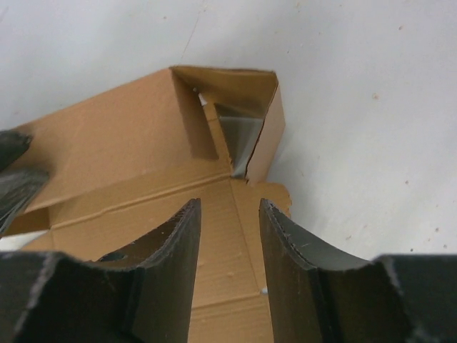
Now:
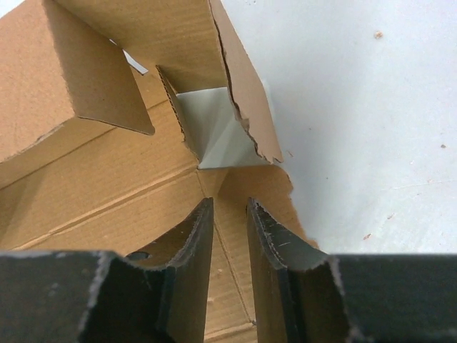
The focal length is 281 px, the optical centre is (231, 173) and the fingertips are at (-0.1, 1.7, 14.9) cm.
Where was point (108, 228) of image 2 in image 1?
[154, 213]
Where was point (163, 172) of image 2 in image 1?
[202, 176]
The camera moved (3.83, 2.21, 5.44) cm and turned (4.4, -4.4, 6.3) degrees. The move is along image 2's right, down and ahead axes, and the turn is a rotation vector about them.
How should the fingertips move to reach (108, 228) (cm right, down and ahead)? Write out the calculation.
Same point in image 1: (154, 213)
Lens distortion: small
With the camera's turn undone = (154, 213) rotated by (-4.4, 4.4, -6.3) degrees = (182, 241)
Parallax in x = 182 - 108 = 74 px
Pixels from centre = 182 - 231 = -49 px
Depth = (focal length × move right - pixels from centre × move ahead) / parallax = (281 × 3.83 - (-49) × 5.44) / 74 = (1076.23 - (-266.56)) / 74 = 1342.79 / 74 = 18.1 cm
Right of the camera = (x - centre x) × depth / focal length = (108 - 231) × 18.1 / 281 = -7.9 cm
Down from the camera = (y - centre y) × depth / focal length = (228 - 173) × 18.1 / 281 = 3.5 cm
Offset = (right, down, depth) - fingertips = (-7.9, 3.5, 18.1) - (-0.1, 1.7, 14.9) = (-7.8, 1.8, 3.2) cm
Between the fingers? no
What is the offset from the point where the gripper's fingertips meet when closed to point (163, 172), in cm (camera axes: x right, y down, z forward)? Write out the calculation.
Same point in image 1: (202, 176)
Lens distortion: small
With the camera's turn undone = (202, 176) rotated by (-4.4, 4.4, -6.3) degrees = (225, 200)
Parallax in x = 225 - 163 = 62 px
Pixels from centre = 225 - 231 = -6 px
Depth = (focal length × move right - pixels from centre × move ahead) / parallax = (281 × 3.83 - (-6) × 5.44) / 62 = (1076.23 - (-32.64)) / 62 = 1108.87 / 62 = 17.9 cm
Right of the camera = (x - centre x) × depth / focal length = (163 - 231) × 17.9 / 281 = -4.3 cm
Down from the camera = (y - centre y) × depth / focal length = (172 - 173) × 17.9 / 281 = -0.1 cm
Offset = (right, down, depth) - fingertips = (-4.3, -0.1, 17.9) - (-0.1, 1.7, 14.9) = (-4.2, -1.8, 3.0) cm
Between the fingers? no
